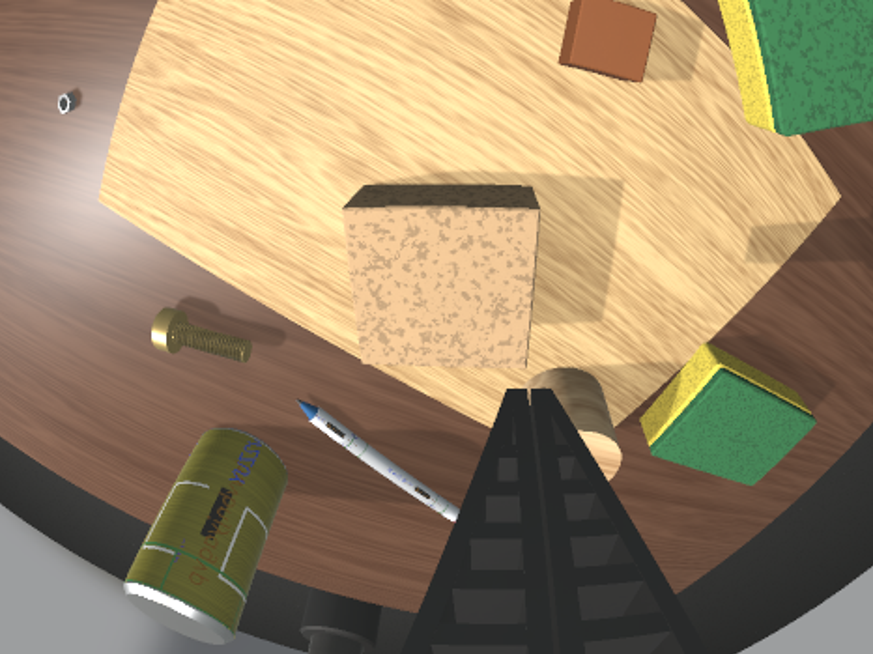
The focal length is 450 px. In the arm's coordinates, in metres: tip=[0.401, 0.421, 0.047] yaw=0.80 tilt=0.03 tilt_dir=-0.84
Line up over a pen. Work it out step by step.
Pen: at (378, 460)
Where the gripper would land: (514, 292)
Offset right in the picture ≈ -0.070 m
Offset up in the picture ≈ -0.121 m
Picture right, in the arm's axes = (cos(yaw), sin(yaw)) = (cos(0.80), sin(0.80)) = (0.697, 0.717)
Picture up, in the arm's axes = (-sin(yaw), cos(yaw)) = (-0.717, 0.697)
Move = offset right · picture right + offset up · picture up = -0.070 · (0.697, 0.717) + (-0.121) · (-0.717, 0.697) = (0.038, -0.135) m
New position = tip + move = (0.401, 0.421) + (0.038, -0.135) = (0.439, 0.286) m
Length of the move = √(0.038² + (-0.135)²) = 0.140 m
Lined up already (within 0.02 m)? 0.140 ≥ 0.02, so no
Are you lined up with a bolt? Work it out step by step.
Bolt: at (180, 333)
Where the gripper would land: (514, 292)
Offset right in the picture ≈ -0.163 m
Offset up in the picture ≈ -0.030 m
Picture right, in the arm's axes = (cos(yaw), sin(yaw)) = (cos(0.80), sin(0.80)) = (0.697, 0.717)
Picture up, in the arm's axes = (-sin(yaw), cos(yaw)) = (-0.717, 0.697)
Move = offset right · picture right + offset up · picture up = -0.163 · (0.697, 0.717) + (-0.030) · (-0.717, 0.697) = (-0.092, -0.138) m
New position = tip + move = (0.401, 0.421) + (-0.092, -0.138) = (0.309, 0.283) m
Length of the move = √((-0.092)² + (-0.138)²) = 0.166 m
Lined up (within 0.02 m)? 0.166 ≥ 0.02, so no
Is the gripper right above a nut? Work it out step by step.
Nut: at (66, 103)
Where the gripper would land: (514, 292)
Offset right in the picture ≈ -0.217 m
Offset up in the picture ≈ 0.097 m
Picture right, in the arm's axes = (cos(yaw), sin(yaw)) = (cos(0.80), sin(0.80)) = (0.697, 0.717)
Picture up, in the arm's axes = (-sin(yaw), cos(yaw)) = (-0.717, 0.697)
Move = offset right · picture right + offset up · picture up = -0.217 · (0.697, 0.717) + 0.097 · (-0.717, 0.697) = (-0.221, -0.088) m
New position = tip + move = (0.401, 0.421) + (-0.221, -0.088) = (0.180, 0.333) m
Length of the move = √((-0.221)² + (-0.088)²) = 0.238 m
Lined up (within 0.02 m)? 0.238 ≥ 0.02, so no
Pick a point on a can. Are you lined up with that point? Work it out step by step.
Can: at (210, 537)
Where the gripper would land: (514, 292)
Offset right in the picture ≈ -0.149 m
Offset up in the picture ≈ -0.114 m
Picture right, in the arm's axes = (cos(yaw), sin(yaw)) = (cos(0.80), sin(0.80)) = (0.697, 0.717)
Picture up, in the arm's axes = (-sin(yaw), cos(yaw)) = (-0.717, 0.697)
Move = offset right · picture right + offset up · picture up = -0.149 · (0.697, 0.717) + (-0.114) · (-0.717, 0.697) = (-0.022, -0.186) m
New position = tip + move = (0.401, 0.421) + (-0.022, -0.186) = (0.379, 0.235) m
Length of the move = √((-0.022)² + (-0.186)²) = 0.187 m
Lined up (within 0.02 m)? 0.187 ≥ 0.02, so no
